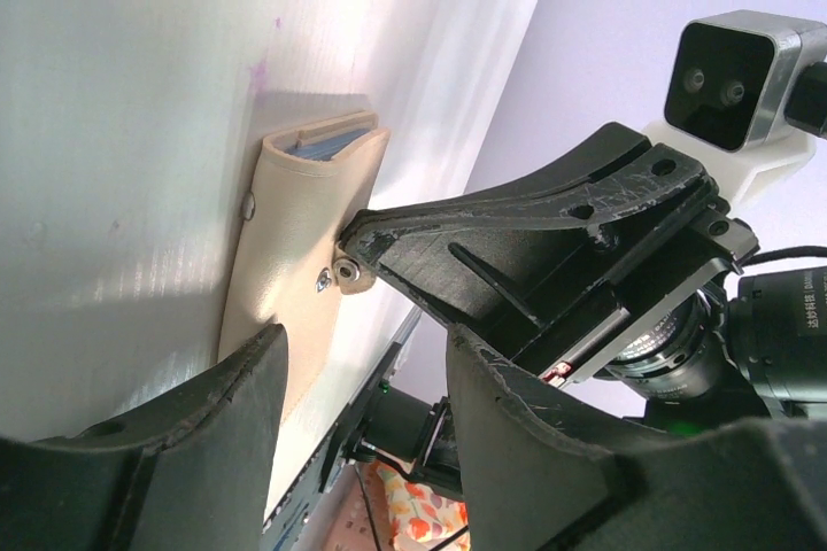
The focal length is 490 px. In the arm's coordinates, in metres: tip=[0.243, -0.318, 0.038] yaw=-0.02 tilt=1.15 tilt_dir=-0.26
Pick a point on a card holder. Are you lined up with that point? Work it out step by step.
Card holder: at (299, 230)
Going straight down, the gripper lands at: (295, 306)
Offset right in the image ≈ 0.009 m
Offset up in the image ≈ 0.030 m
Image right, in the arm's axes = (cos(yaw), sin(yaw)) = (cos(-0.02), sin(-0.02)) = (1.000, -0.020)
Image up, in the arm's axes = (-sin(yaw), cos(yaw)) = (0.020, 1.000)
Move = offset right · image right + offset up · image up = 0.009 · (1.000, -0.020) + 0.030 · (0.020, 1.000) = (0.010, 0.030) m
Target = tip + move = (0.243, -0.318) + (0.010, 0.030) = (0.253, -0.288) m
Length of the move = √(0.010² + 0.030²) = 0.032 m
Lined up (within 0.02 m)? 0.032 ≥ 0.02, so no
